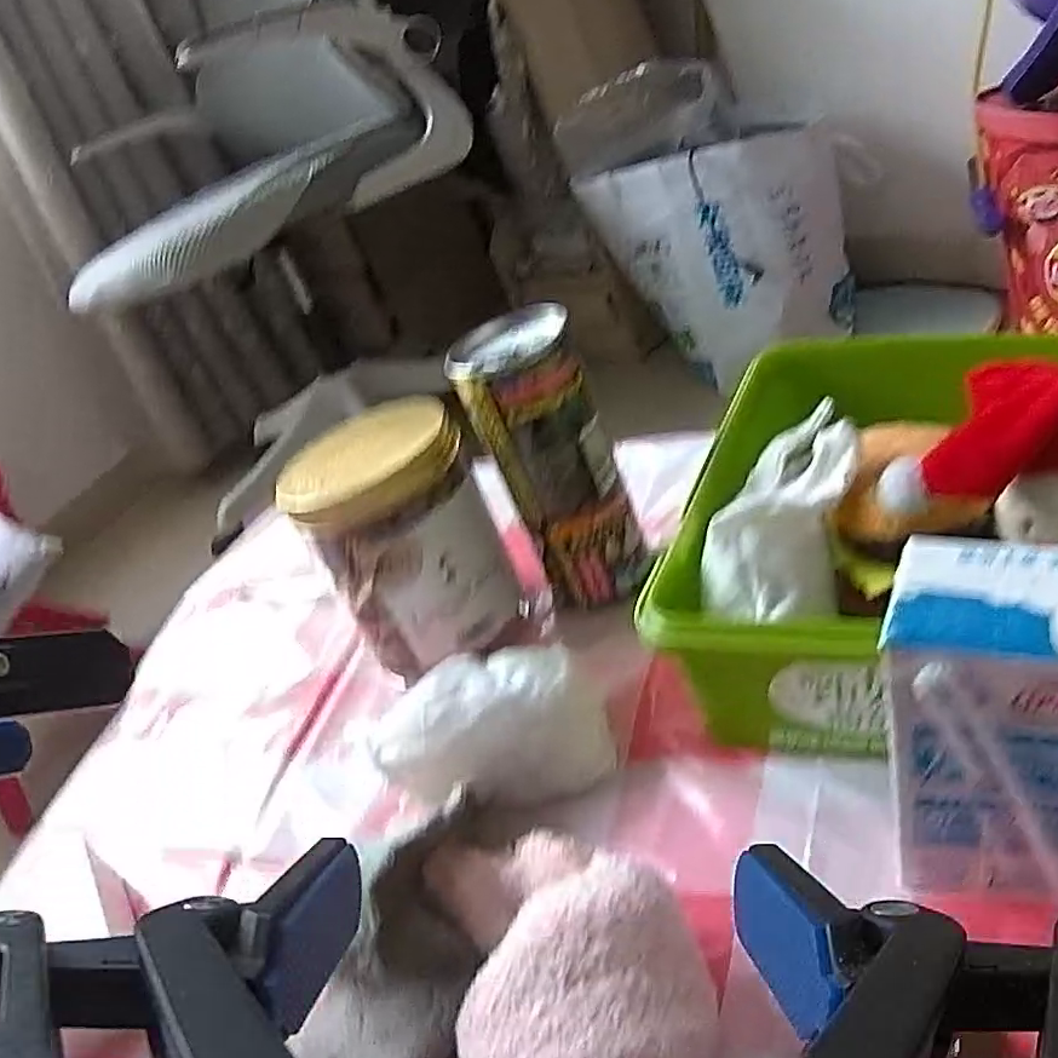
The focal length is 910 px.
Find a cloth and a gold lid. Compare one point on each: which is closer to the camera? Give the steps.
Cloth: pixel (217, 763), depth ~ 42.8 cm
Gold lid: pixel (385, 456), depth ~ 36.2 cm
Compare the depths: 36.2 < 42.8
Closer: gold lid
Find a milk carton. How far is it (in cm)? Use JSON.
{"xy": [1010, 654], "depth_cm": 18.0}
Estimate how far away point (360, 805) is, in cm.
37.0
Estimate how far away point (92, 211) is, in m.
1.276
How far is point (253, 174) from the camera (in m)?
1.039
